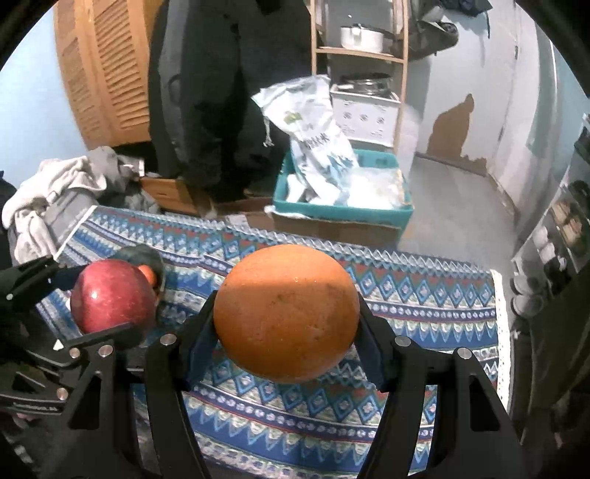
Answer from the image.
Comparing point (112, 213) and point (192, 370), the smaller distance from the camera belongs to point (192, 370).
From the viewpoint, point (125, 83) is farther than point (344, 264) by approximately 16.6 cm.
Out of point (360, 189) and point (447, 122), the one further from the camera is point (447, 122).
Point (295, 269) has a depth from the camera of 8.3 cm.
